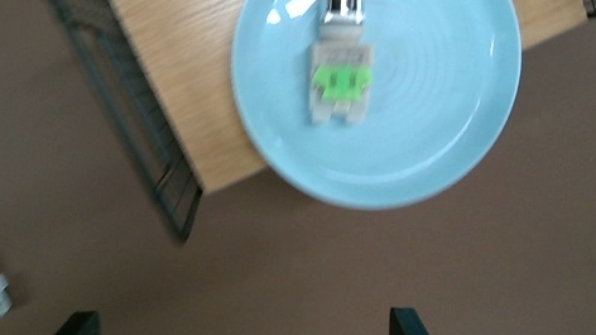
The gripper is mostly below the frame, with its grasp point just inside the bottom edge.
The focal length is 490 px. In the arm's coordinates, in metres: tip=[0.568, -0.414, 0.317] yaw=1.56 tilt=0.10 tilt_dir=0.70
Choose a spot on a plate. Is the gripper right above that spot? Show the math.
Plate: at (442, 28)
Where the gripper would land: (247, 145)
Error right in the image ≈ 0.123 m
Error up in the image ≈ 0.102 m
Image right, in the arm's axes = (cos(yaw), sin(yaw)) = (cos(1.56), sin(1.56)) = (0.011, 1.000)
Image up, in the arm's axes = (-sin(yaw), cos(yaw)) = (-1.000, 0.011)
Move = error right × image right + error up × image up = 0.123 × (0.011, 1.000) + 0.102 × (-1.000, 0.011) = (-0.101, 0.124) m
New position = tip + move = (0.568, -0.414) + (-0.101, 0.124) = (0.467, -0.290) m
Length of the move = √((-0.101)² + 0.124²) = 0.160 m
Lined up (within 0.02 m)? 0.160 ≥ 0.02, so no
